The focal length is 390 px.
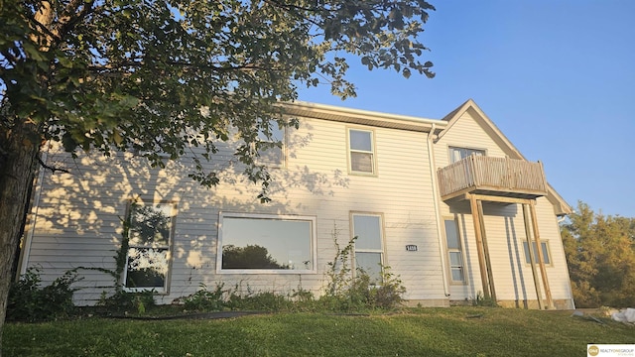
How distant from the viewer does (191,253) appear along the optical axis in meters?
10.0

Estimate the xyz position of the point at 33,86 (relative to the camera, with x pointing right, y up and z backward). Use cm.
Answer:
(-209, 67, -286)

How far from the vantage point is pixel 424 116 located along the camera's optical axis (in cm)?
1355

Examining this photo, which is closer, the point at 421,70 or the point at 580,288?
the point at 421,70

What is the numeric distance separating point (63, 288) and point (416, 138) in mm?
10954

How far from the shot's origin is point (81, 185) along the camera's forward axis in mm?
9602

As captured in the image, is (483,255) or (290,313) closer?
(290,313)

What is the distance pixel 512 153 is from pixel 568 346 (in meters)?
10.2

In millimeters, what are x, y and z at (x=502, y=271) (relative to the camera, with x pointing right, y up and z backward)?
(6534, -3276, -13734)

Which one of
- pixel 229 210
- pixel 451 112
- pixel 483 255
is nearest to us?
pixel 229 210

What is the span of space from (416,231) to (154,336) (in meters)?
8.73

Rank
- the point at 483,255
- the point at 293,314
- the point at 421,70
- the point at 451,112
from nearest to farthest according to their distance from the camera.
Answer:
the point at 421,70
the point at 293,314
the point at 483,255
the point at 451,112

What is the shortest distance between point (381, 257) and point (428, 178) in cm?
332

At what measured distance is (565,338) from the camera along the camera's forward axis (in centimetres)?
759

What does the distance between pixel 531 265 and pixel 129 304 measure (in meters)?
12.5

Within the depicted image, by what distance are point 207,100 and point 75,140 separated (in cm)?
201

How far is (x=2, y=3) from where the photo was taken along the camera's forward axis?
118 inches

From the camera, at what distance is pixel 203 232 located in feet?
33.8

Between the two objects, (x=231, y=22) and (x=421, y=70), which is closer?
(x=421, y=70)

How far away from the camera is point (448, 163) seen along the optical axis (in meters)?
14.7

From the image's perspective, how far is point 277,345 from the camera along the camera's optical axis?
585 centimetres

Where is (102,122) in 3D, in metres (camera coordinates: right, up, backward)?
(-1.51, 0.39, -2.73)

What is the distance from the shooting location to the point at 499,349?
6.49 metres
